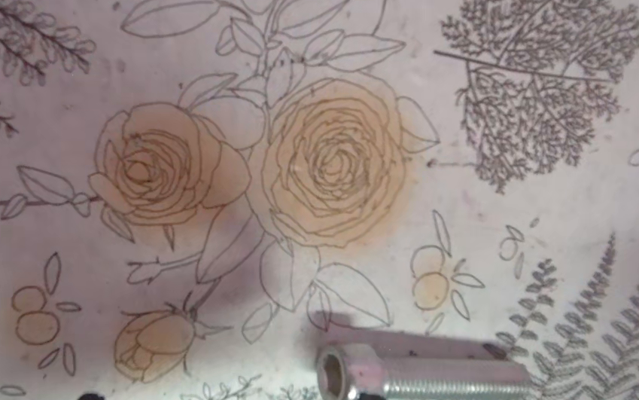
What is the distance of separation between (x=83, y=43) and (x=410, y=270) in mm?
95

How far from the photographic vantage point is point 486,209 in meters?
0.14

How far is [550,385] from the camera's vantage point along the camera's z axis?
0.560 feet

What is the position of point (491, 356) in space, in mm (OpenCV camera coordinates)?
(46, 40, 158)

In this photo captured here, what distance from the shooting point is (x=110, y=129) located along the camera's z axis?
0.10 metres

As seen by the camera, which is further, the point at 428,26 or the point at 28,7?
the point at 428,26

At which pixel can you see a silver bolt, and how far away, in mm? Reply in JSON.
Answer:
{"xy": [421, 375], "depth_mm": 141}

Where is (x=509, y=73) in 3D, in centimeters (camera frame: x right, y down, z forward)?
(4.6, -3.0, 13.3)

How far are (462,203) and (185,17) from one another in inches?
3.27

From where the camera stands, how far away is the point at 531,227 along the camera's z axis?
0.493 feet

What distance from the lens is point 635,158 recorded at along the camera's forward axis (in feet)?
0.52

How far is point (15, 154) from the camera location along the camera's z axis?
9.2cm

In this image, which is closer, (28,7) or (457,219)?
(28,7)

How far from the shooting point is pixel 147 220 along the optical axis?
107 millimetres

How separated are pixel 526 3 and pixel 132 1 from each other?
0.10m

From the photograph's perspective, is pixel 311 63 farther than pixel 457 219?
No

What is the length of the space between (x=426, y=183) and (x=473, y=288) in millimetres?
33

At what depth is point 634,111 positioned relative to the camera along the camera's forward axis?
15.2 centimetres
